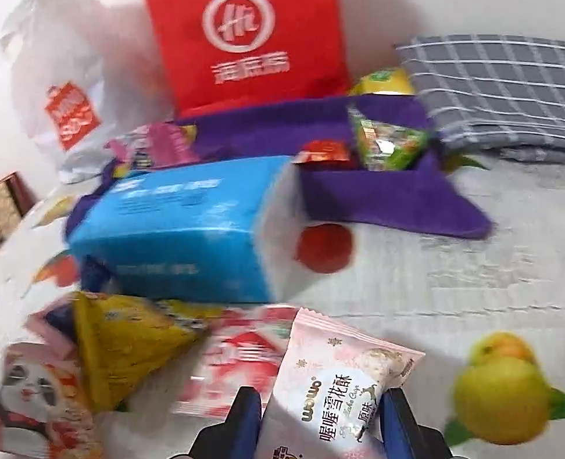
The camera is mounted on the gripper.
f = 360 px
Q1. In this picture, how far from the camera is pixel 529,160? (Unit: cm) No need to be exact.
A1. Around 29 cm.

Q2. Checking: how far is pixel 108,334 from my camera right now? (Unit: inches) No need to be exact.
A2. Around 6 in.

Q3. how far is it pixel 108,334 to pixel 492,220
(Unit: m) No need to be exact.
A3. Around 0.26 m.

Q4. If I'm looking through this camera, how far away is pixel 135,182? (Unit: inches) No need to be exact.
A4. Around 11 in.

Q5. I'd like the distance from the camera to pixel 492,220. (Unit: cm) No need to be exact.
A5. Around 23 cm.

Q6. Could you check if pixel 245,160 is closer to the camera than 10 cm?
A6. No.

